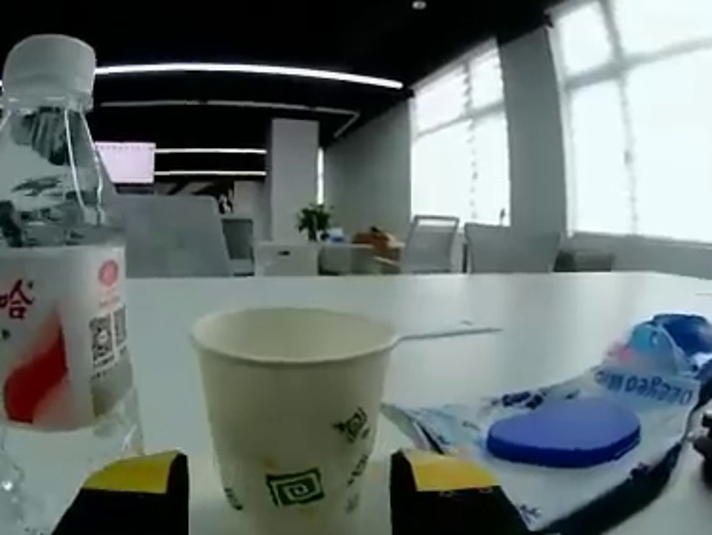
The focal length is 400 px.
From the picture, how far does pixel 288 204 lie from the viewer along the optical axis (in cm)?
556.4

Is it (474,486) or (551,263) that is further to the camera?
(551,263)

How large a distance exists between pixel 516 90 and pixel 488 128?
504mm

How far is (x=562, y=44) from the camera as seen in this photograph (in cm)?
243.2

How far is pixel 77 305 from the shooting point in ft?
0.28

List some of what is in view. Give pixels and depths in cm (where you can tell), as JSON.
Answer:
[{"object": "blue oval lid", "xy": [564, 433], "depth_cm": 18.0}, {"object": "blue pouch", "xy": [684, 341]}, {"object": "green logo", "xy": [296, 490], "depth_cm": 11.2}]

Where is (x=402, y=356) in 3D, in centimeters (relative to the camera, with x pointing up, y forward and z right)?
(-8.5, 38.2, 4.6)

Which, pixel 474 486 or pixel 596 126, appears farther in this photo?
pixel 596 126

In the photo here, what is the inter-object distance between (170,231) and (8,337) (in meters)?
1.34

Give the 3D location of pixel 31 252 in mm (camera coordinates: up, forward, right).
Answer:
(4, 75, -78)

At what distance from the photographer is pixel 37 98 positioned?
0.08 metres

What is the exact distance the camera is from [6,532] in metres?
0.09

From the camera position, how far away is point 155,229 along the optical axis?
1.25m

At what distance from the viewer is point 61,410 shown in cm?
8.0

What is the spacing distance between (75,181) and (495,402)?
249mm

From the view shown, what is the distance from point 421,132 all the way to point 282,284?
164.72 inches

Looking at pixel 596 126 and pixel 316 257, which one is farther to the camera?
pixel 316 257

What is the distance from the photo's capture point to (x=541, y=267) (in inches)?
75.98
